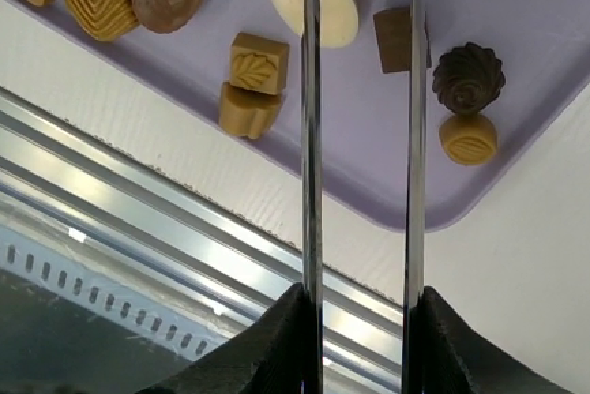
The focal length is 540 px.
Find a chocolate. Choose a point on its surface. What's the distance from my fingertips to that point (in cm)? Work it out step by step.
Where the fingertips would meet: pixel (362, 293), depth ≈ 14.9 cm
Chocolate: pixel (469, 75), depth ≈ 21.5 cm
Forward = object depth - fingertip depth = 21.5 - 14.9 = 6.6 cm
Right of the fingertips ≈ 4.2 cm
Down from the fingertips ≈ -8.0 cm
Distance = √(forward² + right² + down²) = √(6.6² + 4.2² + (-8.0)²) = 11.2 cm
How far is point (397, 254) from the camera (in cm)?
29.1
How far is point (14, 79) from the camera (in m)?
0.265
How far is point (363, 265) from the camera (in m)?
0.300
